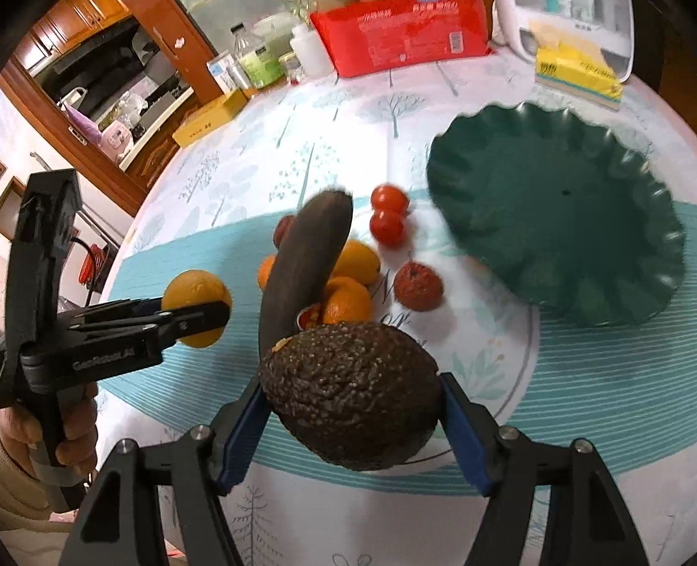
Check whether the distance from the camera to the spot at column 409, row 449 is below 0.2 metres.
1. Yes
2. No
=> 1
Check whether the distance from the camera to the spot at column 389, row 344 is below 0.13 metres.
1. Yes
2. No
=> 1
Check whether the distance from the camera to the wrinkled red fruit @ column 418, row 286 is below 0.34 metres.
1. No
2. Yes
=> 2
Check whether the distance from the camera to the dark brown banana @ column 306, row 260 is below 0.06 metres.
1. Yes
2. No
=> 2
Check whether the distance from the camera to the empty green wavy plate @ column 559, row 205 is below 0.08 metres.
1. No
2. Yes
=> 1
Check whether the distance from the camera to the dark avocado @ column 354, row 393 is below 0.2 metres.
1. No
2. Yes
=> 2
